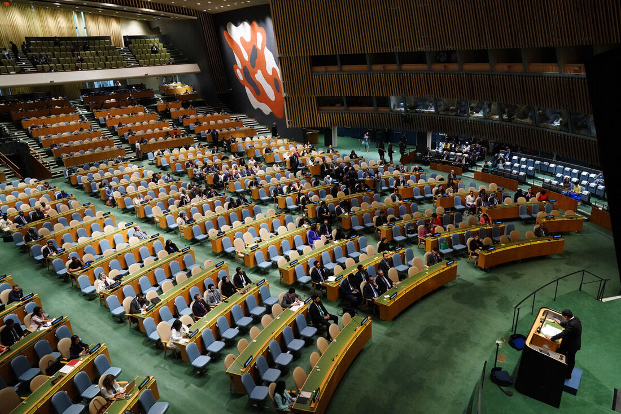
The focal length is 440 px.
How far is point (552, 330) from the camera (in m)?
7.316
